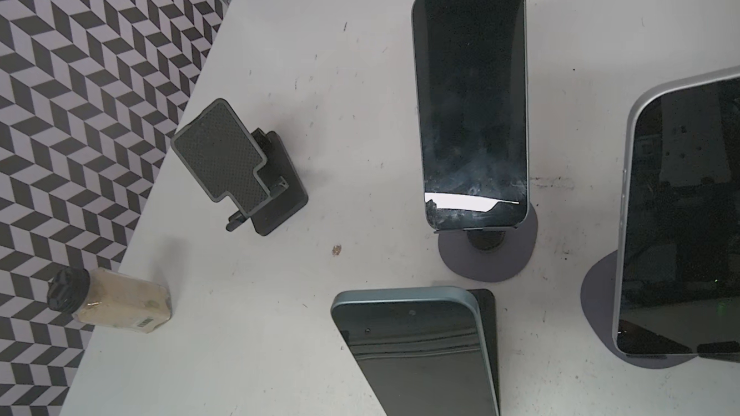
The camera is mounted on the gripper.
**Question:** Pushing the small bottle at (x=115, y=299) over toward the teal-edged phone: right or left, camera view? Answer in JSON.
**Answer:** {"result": "right"}

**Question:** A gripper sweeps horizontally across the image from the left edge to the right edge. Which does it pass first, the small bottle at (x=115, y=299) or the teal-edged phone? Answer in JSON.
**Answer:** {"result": "the small bottle"}

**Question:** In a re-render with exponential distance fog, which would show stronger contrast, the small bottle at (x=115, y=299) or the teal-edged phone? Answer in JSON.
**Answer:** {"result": "the teal-edged phone"}

